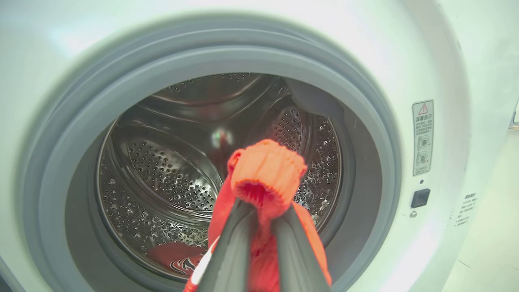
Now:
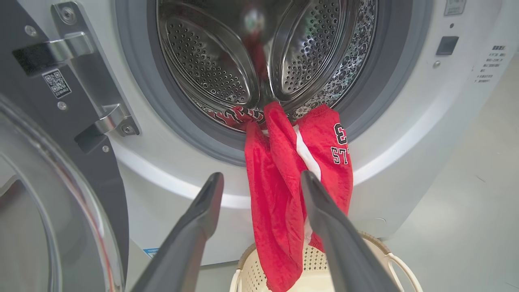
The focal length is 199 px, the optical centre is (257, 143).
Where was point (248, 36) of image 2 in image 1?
[214, 151]
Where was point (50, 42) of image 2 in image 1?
out of view
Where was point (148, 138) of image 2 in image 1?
out of view
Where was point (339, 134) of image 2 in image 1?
out of view
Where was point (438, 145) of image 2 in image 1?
[432, 286]
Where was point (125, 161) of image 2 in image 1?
out of view
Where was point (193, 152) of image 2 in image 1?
out of view
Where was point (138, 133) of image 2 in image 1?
out of view
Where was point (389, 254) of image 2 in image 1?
out of view
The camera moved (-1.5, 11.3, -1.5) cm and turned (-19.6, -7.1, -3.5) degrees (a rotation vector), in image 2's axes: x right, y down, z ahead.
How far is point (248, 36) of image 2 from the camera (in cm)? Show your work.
Same point in image 1: (214, 151)
Lens distortion: small
Corrected for the turn = (214, 151) rotated by (19.6, 7.1, 3.5) degrees = (240, 79)
Disparity in y = 79 − 36 = 43 px
Pixels from centre = 79 − 143 = -64 px
Depth = (focal length × move down − pixels from centre × move ahead) / disparity = (199 × 11.3 − (-64) × (-1.5)) / 43 = (2248.7 − 96) / 43 = 2152.7 / 43 = 50.1 cm
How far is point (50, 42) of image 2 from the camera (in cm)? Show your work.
Same point in image 1: out of view, so can't triangulate
Estimated depth ≈ 14.0 cm
